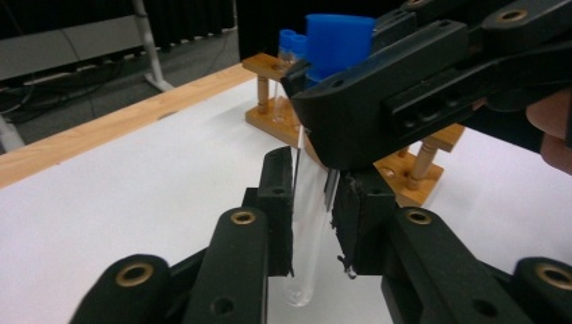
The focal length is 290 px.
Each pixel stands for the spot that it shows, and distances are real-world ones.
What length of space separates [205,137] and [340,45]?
0.321 meters

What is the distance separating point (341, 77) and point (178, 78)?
77.47 inches

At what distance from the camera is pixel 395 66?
63mm

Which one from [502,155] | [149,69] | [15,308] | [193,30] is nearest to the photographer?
[15,308]

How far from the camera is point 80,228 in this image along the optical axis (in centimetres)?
26.1

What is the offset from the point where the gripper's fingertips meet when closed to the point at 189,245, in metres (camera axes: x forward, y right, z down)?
(0.140, -0.093, 0.064)

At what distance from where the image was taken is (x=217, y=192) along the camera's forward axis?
30.0 centimetres

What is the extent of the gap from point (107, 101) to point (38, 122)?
0.322 meters

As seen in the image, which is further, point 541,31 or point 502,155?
point 502,155

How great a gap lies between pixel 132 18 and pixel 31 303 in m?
1.659

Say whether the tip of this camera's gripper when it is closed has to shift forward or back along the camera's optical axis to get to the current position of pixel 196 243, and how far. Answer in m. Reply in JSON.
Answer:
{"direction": "forward", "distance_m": 0.141}

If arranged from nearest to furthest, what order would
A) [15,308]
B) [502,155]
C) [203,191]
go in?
[15,308], [203,191], [502,155]

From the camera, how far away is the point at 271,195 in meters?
0.077

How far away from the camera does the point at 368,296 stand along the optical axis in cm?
22.5

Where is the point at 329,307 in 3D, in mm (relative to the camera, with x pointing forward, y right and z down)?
(218, 33, 108)

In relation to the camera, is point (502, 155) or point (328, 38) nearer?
point (328, 38)

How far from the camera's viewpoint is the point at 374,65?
2.60 inches

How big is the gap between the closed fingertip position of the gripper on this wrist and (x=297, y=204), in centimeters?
2.6

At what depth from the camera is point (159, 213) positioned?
0.277 meters

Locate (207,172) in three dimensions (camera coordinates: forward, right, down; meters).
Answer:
(0.322, -0.087, 0.011)

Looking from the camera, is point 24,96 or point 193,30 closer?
point 24,96

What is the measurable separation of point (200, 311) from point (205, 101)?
16.45 inches

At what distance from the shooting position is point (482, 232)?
0.272 metres

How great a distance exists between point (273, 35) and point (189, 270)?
1.380 meters

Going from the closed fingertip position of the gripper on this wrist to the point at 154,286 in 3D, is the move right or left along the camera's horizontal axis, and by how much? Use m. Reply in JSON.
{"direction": "left", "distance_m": 0.034}

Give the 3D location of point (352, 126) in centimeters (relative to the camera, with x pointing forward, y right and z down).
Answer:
(6.9, 1.6, -0.9)

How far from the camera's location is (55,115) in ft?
4.891
